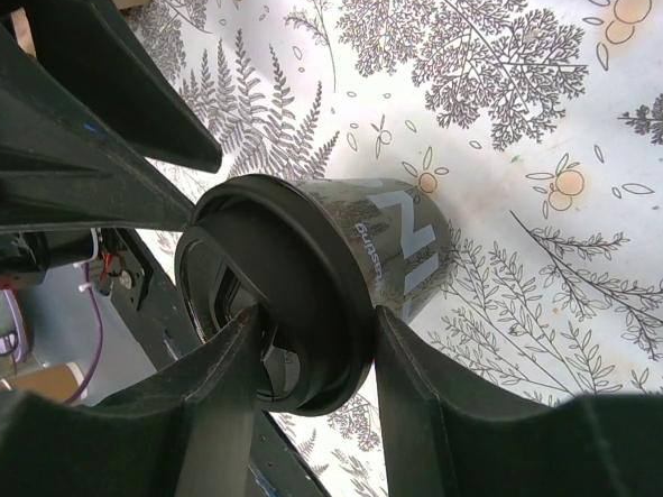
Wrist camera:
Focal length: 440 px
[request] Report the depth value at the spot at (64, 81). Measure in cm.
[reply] The camera is 17.9 cm from the spot at (64, 81).
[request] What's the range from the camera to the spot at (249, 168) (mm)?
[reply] It's 291 mm away.
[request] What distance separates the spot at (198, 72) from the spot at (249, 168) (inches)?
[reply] That's roughly 3.1 in.
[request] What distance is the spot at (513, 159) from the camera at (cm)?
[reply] 18.3 cm or so.
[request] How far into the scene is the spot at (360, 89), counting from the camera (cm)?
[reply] It's 22.3 cm away.
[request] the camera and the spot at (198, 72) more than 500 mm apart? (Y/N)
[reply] N
